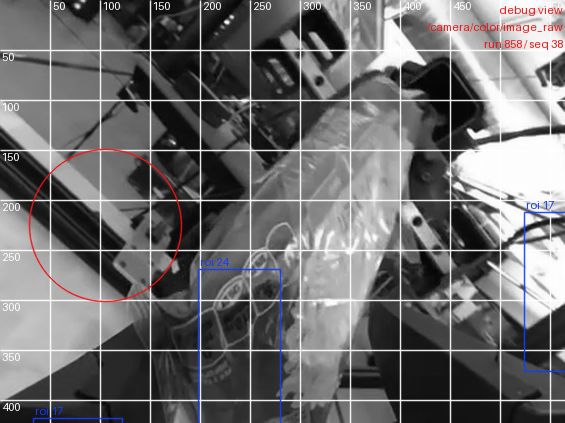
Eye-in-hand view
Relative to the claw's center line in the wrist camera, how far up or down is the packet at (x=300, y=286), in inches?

up by 0.5

